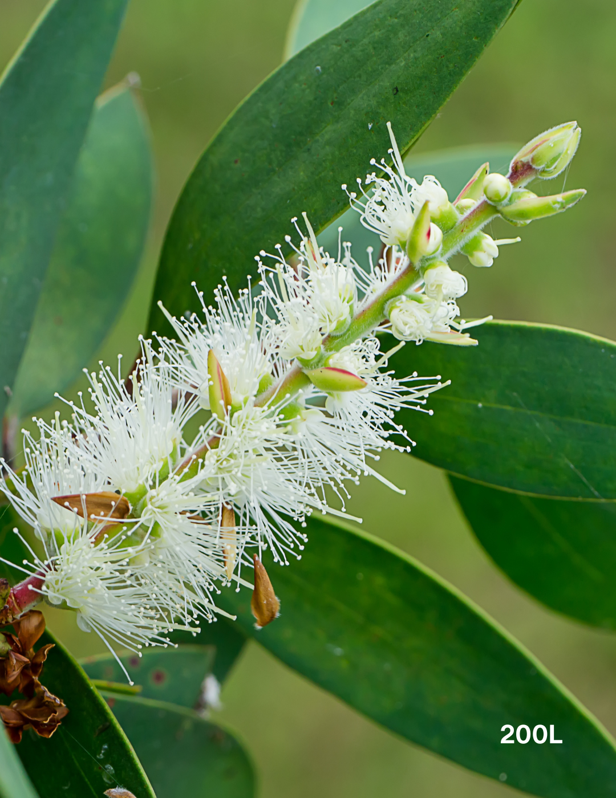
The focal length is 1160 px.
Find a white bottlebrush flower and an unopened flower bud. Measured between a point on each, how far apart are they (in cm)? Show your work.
White bottlebrush flower: pixel (155, 478), depth ≈ 16.5 cm
Unopened flower bud: pixel (540, 206), depth ≈ 15.1 cm
Difference in the image plane ≈ 6.3 cm
Depth difference = 16.5 − 15.1 = 1.4 cm
Total distance = √(difference in the image plane² + depth difference²) = √(6.3² + 1.4²) = 6.5 cm
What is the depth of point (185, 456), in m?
0.165
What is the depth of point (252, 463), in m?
0.162
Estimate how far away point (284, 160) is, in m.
0.180
